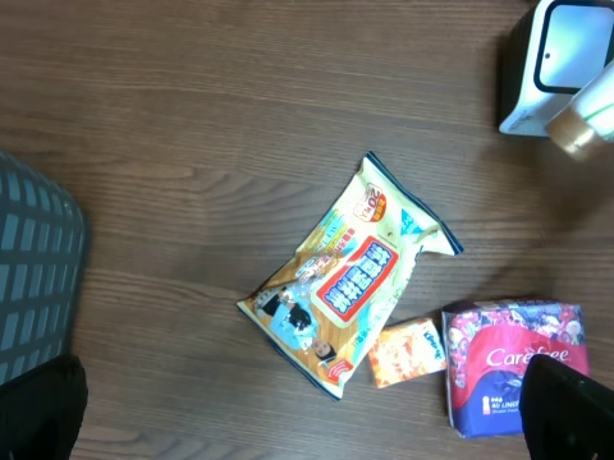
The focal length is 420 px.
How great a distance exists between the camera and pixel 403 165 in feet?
1.525

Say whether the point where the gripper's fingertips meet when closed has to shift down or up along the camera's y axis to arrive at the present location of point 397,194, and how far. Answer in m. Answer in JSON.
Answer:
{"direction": "up", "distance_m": 0.069}

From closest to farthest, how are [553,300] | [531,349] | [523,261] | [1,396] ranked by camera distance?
[1,396]
[531,349]
[553,300]
[523,261]

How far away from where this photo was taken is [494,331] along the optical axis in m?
0.396

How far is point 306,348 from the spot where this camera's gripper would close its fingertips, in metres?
0.315

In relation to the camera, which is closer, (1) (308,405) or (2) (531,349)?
(2) (531,349)

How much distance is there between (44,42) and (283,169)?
310 mm

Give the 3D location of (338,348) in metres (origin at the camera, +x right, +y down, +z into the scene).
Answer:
(0.030, 0.113, 0.397)

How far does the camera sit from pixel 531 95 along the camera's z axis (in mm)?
411

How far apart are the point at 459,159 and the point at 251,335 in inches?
11.82

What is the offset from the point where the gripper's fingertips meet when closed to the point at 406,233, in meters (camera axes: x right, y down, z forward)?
(0.100, -0.031, 0.312)

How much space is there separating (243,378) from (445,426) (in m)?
0.219

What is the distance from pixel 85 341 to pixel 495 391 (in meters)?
0.414

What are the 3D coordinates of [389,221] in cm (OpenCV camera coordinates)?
(8.2, -0.8, 41.7)

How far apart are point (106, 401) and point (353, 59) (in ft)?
1.510

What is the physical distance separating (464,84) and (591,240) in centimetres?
22.4

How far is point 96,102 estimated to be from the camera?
457 millimetres

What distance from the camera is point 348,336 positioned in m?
0.398

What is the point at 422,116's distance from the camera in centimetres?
47.1

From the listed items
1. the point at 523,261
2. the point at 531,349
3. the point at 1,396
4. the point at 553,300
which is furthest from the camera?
the point at 523,261

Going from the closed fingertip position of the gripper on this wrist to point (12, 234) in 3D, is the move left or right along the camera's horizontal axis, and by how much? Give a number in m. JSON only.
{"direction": "left", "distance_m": 0.204}

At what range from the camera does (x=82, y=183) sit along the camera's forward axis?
447mm

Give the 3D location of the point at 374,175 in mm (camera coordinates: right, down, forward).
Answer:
(69, -56, 434)

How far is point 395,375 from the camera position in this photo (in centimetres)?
41.4

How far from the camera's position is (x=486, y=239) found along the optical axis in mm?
461

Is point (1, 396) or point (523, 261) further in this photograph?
point (523, 261)
